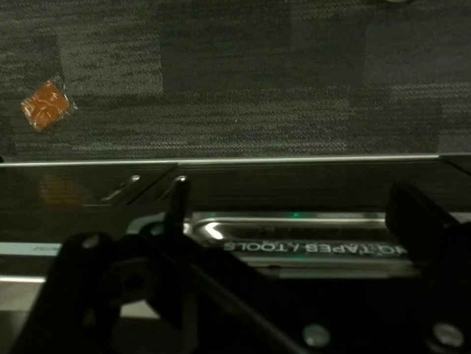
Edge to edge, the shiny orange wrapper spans 5 in.
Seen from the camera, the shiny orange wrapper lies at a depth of 45 in.
